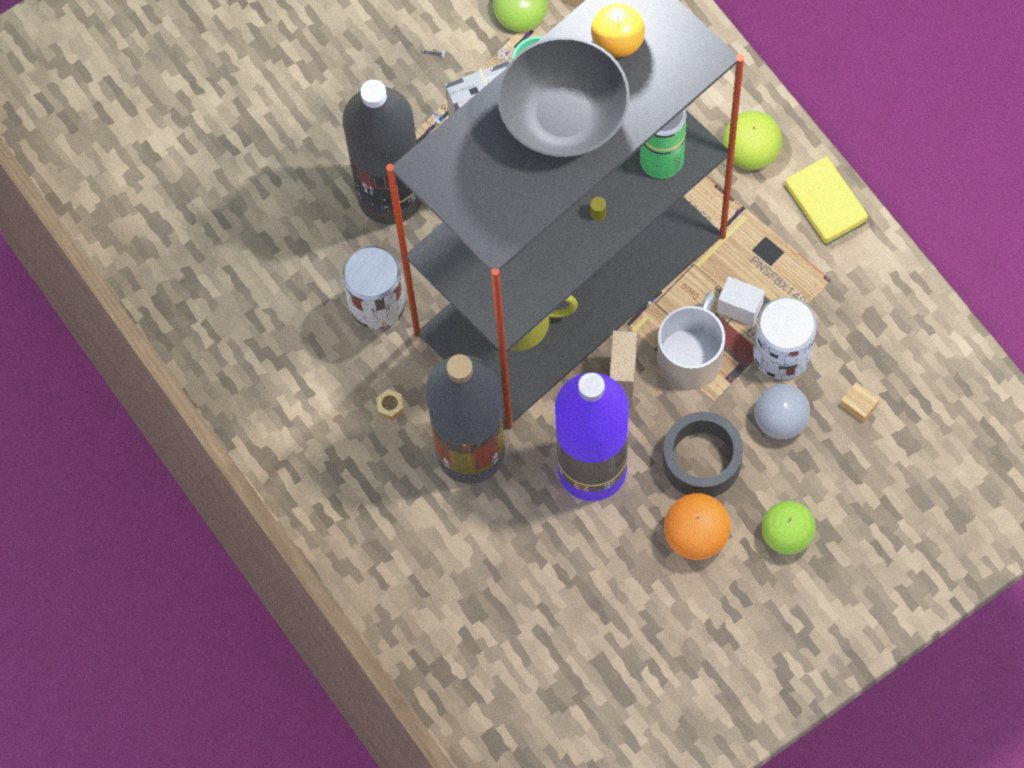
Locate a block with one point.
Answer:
[859, 402]

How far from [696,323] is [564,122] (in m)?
0.530

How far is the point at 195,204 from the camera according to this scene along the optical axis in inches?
153.09

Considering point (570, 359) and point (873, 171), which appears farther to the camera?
point (873, 171)

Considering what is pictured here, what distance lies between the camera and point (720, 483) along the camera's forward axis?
3.687 meters

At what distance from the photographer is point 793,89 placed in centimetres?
462.0

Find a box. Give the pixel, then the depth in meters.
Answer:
[624,361], 3.695 meters

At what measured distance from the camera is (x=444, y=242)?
11.713 feet

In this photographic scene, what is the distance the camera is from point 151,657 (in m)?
4.338

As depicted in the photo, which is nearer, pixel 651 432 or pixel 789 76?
pixel 651 432

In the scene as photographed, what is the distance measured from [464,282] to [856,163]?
1.201m

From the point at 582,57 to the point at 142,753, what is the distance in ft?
4.764

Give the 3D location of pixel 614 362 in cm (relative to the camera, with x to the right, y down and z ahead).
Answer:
(12.8, -2.7, 369.5)

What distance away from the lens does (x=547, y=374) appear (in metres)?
3.783

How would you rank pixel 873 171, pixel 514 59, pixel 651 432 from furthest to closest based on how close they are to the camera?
pixel 873 171 > pixel 651 432 > pixel 514 59

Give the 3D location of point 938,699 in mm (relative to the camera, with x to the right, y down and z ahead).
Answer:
(618, 457, 4283)

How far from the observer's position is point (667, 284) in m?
3.826

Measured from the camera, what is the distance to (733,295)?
377.2 cm

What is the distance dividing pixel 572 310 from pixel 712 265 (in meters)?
0.207
